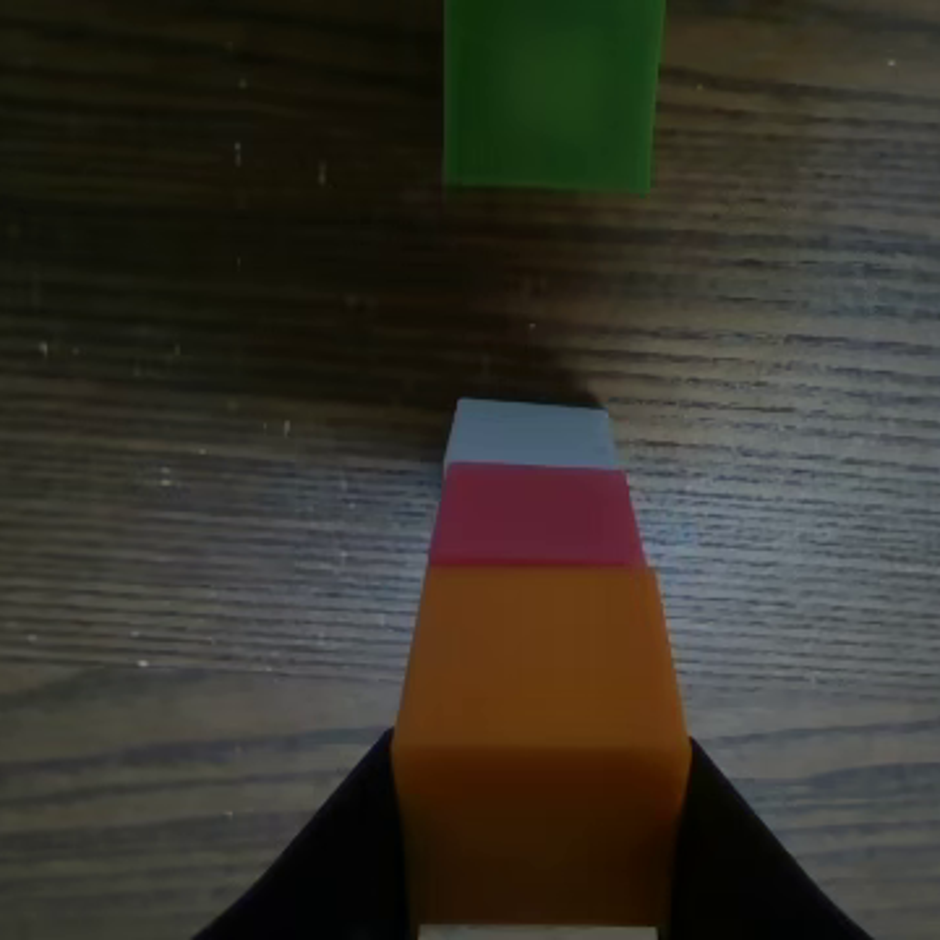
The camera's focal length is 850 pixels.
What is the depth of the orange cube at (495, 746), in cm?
7.8
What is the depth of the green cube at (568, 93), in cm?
10.3
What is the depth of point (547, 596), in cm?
9.1
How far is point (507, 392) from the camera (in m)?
0.144
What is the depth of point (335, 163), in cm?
12.9
